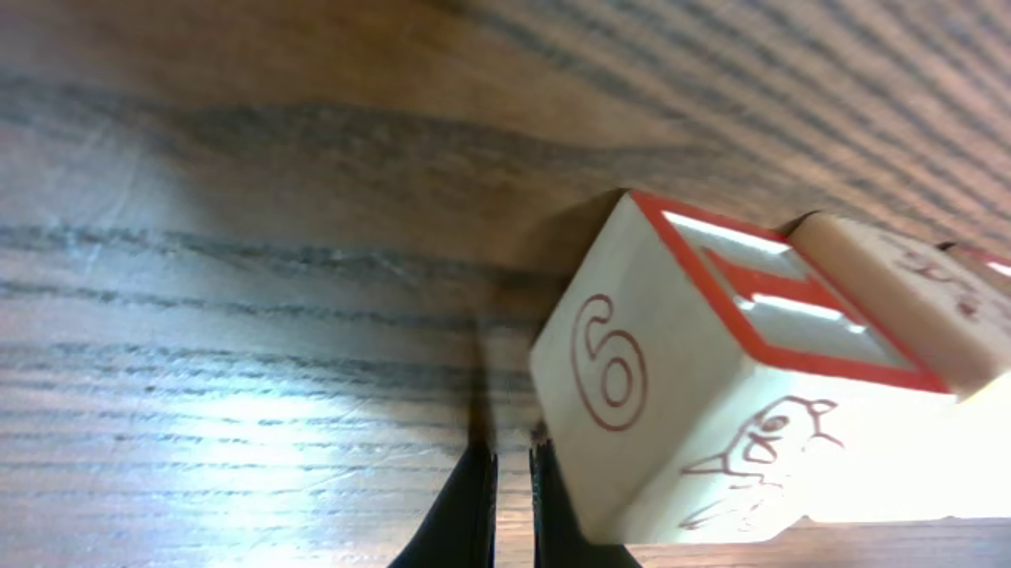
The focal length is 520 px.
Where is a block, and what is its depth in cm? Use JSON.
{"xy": [721, 373], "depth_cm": 4.7}
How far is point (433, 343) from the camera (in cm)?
7.5
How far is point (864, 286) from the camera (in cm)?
6.4
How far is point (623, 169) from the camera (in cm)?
6.2
